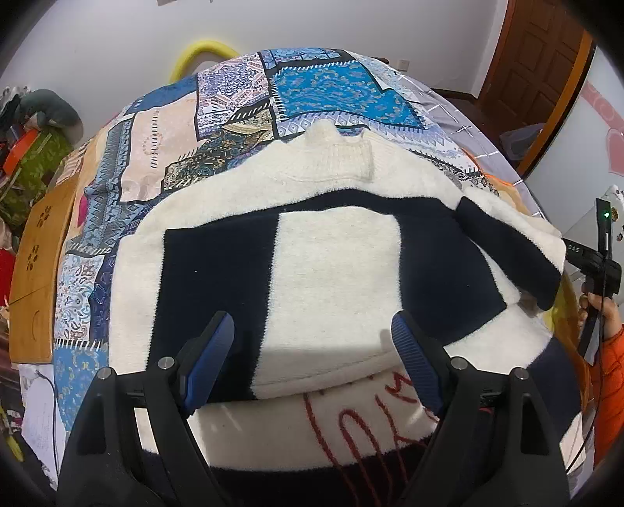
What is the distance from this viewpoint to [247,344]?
139mm

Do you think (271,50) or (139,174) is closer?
(139,174)

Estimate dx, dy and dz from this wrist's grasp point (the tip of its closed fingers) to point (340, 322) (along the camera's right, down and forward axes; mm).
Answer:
(18, 11, 18)

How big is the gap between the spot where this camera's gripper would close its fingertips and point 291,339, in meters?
0.03

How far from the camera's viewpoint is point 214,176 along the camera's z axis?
0.22m

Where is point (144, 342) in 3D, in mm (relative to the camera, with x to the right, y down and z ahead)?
(-131, 71, 143)

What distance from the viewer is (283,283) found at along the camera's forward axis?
0.16 m

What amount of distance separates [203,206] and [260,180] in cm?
5.8

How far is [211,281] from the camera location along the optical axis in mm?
160

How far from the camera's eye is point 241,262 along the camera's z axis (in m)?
0.17

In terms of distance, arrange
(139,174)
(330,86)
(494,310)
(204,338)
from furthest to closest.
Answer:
(330,86) → (139,174) → (494,310) → (204,338)

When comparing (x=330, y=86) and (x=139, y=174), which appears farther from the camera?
(x=330, y=86)

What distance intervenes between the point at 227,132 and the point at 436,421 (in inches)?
17.60

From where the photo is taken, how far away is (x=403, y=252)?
0.18 metres

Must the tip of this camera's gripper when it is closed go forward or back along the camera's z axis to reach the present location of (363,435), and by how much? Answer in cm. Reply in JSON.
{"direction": "back", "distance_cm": 3.2}

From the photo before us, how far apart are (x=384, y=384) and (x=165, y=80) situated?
1.50 m

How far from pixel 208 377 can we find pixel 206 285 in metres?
0.09

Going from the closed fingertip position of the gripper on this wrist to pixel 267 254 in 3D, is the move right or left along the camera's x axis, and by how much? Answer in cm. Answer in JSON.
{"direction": "left", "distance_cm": 3.2}

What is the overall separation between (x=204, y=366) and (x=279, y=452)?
7.2cm

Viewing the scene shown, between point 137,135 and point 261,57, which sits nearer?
point 137,135

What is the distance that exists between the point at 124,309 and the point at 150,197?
0.894ft

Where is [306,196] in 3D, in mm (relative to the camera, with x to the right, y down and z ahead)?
(-5, -45, 195)

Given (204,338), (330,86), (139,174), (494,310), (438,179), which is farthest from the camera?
(330,86)

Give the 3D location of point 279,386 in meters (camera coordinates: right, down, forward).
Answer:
(-0.019, 0.079, 0.124)

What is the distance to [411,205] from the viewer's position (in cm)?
20.7

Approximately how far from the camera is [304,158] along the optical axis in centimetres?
21.1

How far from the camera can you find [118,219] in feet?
0.99
